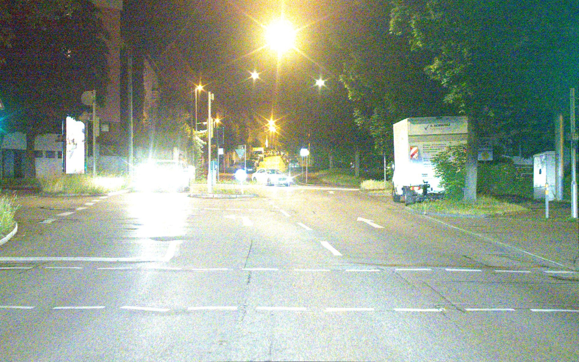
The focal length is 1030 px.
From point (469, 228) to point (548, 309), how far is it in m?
13.1

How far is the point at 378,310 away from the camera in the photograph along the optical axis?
35.0ft

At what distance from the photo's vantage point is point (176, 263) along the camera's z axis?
50.0ft

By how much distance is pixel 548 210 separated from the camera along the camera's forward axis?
30.4m

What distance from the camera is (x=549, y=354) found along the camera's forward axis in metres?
8.21

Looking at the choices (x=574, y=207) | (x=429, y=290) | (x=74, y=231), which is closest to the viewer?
(x=429, y=290)

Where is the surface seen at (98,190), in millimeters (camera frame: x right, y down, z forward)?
(-7484, 520, 40909)

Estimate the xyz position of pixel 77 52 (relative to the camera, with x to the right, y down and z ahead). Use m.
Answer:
(-10.87, -6.42, 53.53)

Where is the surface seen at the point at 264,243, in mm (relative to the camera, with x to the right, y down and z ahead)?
(-435, 1217, 19079)

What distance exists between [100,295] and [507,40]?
1982 cm

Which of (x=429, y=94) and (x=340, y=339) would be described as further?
(x=429, y=94)

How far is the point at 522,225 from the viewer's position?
24552mm

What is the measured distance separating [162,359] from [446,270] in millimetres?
7391

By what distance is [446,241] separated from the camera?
2038 centimetres

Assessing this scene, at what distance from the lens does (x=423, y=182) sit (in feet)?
114

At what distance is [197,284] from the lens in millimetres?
12912

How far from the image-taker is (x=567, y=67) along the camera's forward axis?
103 ft

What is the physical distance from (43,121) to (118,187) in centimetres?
1369

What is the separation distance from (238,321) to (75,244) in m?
9.43

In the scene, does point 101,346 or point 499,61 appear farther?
point 499,61

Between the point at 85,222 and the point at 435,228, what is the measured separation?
8.23 m

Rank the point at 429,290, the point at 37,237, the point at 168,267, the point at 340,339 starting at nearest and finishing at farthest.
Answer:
the point at 340,339 → the point at 429,290 → the point at 168,267 → the point at 37,237

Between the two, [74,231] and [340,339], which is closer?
[340,339]
